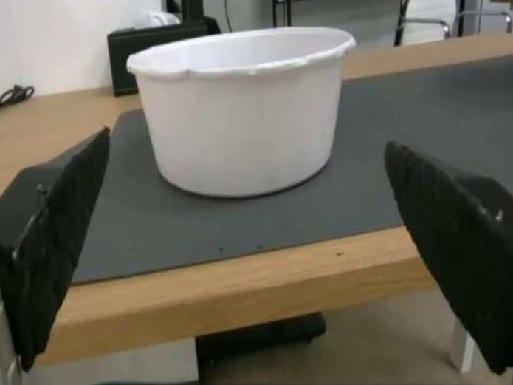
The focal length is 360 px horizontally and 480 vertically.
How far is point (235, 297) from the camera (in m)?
0.241
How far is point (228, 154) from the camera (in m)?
0.303
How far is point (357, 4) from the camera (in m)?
3.165
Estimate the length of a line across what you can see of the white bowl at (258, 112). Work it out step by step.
Physical span ≈ 17.8 cm
Edge pixels: (148, 125), (338, 103)
Span in pixels = √((338 − 148)² + (125 − 103)²) = 191 px
